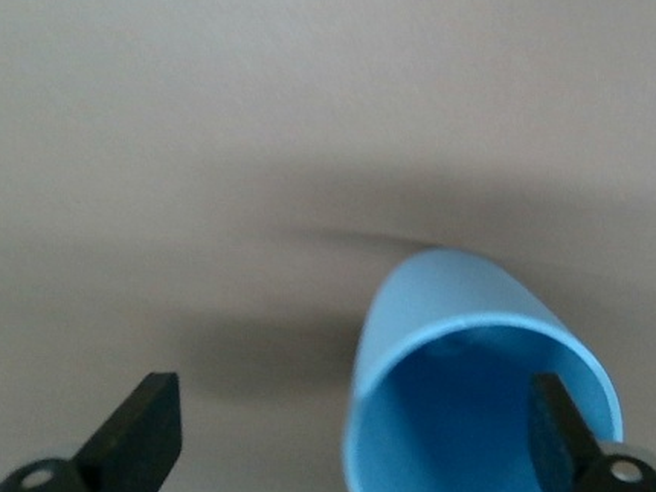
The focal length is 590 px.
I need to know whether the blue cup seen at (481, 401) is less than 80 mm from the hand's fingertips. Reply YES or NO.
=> NO.
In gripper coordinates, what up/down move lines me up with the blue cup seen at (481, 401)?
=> Down 43 mm.
